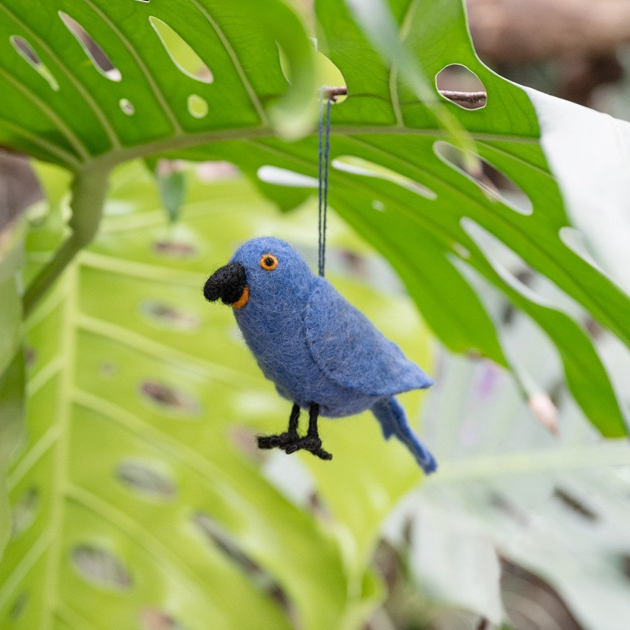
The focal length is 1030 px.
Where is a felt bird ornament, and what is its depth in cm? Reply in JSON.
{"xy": [315, 346], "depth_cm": 35.1}
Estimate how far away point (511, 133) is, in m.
0.361
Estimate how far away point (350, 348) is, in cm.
36.1
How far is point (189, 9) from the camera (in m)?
0.348
